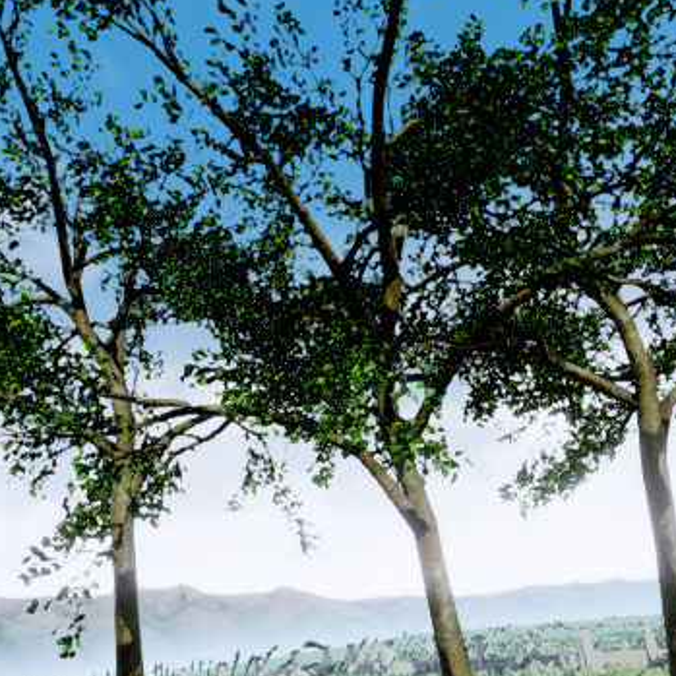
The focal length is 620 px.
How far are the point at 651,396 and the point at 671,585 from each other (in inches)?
231

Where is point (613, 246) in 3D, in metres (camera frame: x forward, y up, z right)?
(14.37, 1.94, 6.18)

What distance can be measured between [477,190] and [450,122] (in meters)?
1.41

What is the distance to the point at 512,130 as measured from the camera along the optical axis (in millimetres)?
11889

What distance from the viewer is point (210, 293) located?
62.2 ft

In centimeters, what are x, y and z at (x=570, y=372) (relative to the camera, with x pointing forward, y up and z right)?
(2136, -133, 797)

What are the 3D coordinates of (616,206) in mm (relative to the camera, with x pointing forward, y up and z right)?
(12841, 2522, 5556)

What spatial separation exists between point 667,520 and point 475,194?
1189 cm

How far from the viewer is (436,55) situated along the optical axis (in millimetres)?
12206

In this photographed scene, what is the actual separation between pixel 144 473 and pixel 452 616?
1702 centimetres

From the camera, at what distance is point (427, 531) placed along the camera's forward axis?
14672 millimetres

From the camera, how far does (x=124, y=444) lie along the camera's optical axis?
85.2 feet

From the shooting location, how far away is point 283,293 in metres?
19.6

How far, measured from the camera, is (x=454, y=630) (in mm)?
13500

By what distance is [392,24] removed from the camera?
46.0ft

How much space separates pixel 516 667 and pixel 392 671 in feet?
28.8

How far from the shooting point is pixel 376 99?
15028 millimetres

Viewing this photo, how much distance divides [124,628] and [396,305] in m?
16.9
